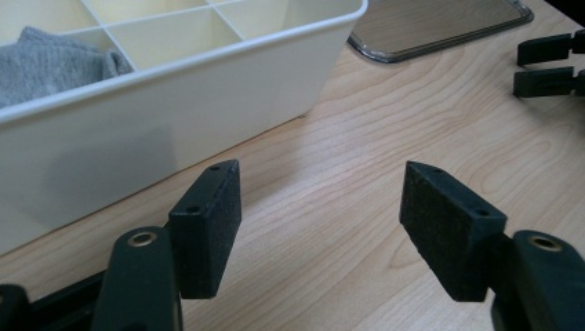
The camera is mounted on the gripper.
> Estimate depth: the white tray wall at column 171, row 112. Give it in millimeters. Leave out the unit. It may not be in the frame, in which case answer "N/A".
115
> How far is it from the grey cloth at column 55, row 62 over to the surface at column 79, row 148 (millimeters)? Leave out the unit. It may not be in the frame, in which case answer "N/A".
48
> If you measured from the camera, would the surface at column 54, row 273 or the surface at column 298, row 141 be closer?
surface at column 54, row 273
